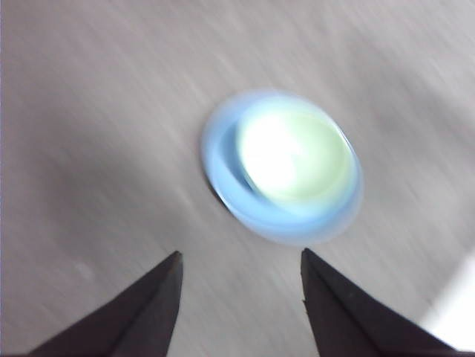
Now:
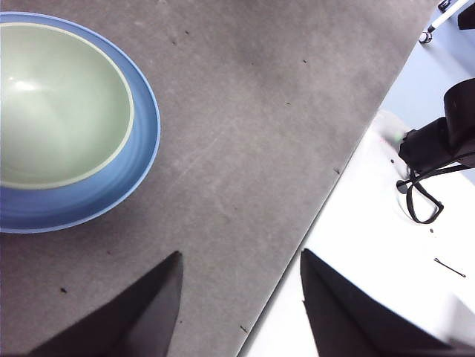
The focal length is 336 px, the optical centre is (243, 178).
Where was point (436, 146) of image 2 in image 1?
out of view
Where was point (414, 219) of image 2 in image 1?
out of view
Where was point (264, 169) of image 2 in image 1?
hidden
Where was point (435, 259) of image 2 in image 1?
out of view
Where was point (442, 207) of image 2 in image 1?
out of view
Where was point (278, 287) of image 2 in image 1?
out of view
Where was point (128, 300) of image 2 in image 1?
on the gripper
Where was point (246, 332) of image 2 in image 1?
out of view
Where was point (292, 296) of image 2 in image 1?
out of view
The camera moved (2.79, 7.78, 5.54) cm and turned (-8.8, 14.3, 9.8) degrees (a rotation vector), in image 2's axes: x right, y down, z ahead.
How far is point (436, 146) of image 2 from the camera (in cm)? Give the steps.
In image 1: out of view, so can't triangulate
Estimated depth ≈ 43.0 cm
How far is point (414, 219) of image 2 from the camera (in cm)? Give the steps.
In image 1: out of view, so can't triangulate
Estimated depth ≈ 45.6 cm
